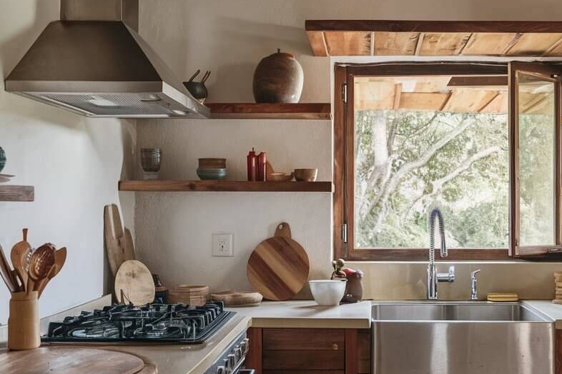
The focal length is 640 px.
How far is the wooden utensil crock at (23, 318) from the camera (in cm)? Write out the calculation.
Opposite edges: (24, 292), (23, 350)
True span ≈ 15.5 cm
Apparent span = √((24 − 23)² + (350 − 292)²) = 58 px
Depth = focal length × true span ÷ apparent span = 640 × 15.5 ÷ 58 = 171.0 cm
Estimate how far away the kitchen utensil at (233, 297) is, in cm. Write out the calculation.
Opposite edges: (211, 298), (262, 298)
True span ≈ 21.6 cm
Apparent span = 262 − 211 = 51 px
Depth = focal length × true span ÷ apparent span = 640 × 21.6 ÷ 51 = 271.1 cm
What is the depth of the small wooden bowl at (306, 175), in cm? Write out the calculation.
Opposite edges: (292, 175), (317, 175)
True span ≈ 10.9 cm
Apparent span = 317 − 292 = 25 px
Depth = focal length × true span ÷ apparent span = 640 × 10.9 ÷ 25 = 279.0 cm
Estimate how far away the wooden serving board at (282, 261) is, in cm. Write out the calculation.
Opposite edges: (281, 222), (281, 301)
True span ≈ 36.7 cm
Apparent span = 301 − 222 = 79 px
Depth = focal length × true span ÷ apparent span = 640 × 36.7 ÷ 79 = 297.3 cm
